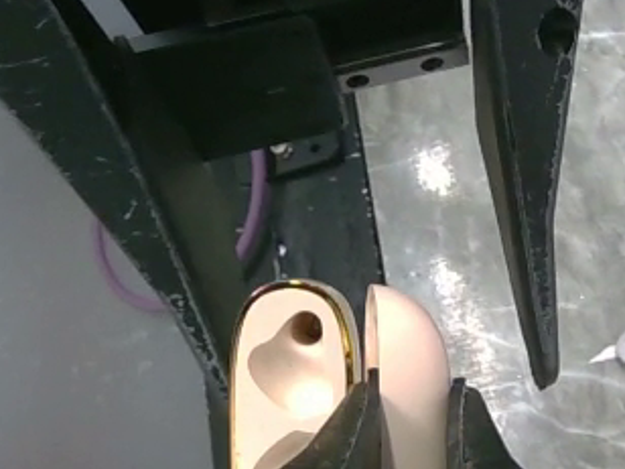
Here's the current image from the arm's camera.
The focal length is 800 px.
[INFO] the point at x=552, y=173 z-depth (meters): 0.159
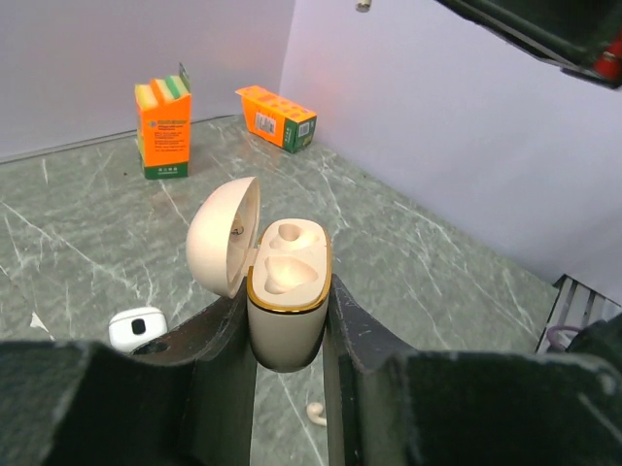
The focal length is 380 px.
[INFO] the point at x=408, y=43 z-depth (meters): 0.675
